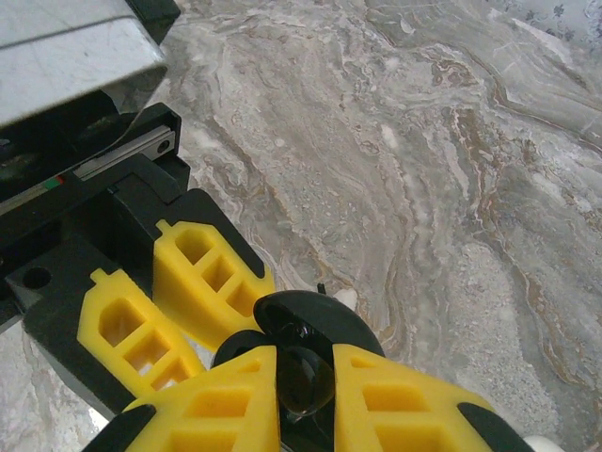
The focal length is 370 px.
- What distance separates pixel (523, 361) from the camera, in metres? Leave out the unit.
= 0.276
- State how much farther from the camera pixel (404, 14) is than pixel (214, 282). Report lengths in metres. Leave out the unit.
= 0.348
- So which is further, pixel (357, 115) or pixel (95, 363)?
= pixel (357, 115)
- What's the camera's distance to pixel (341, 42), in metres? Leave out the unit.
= 0.454
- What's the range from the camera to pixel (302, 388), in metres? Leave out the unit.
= 0.104
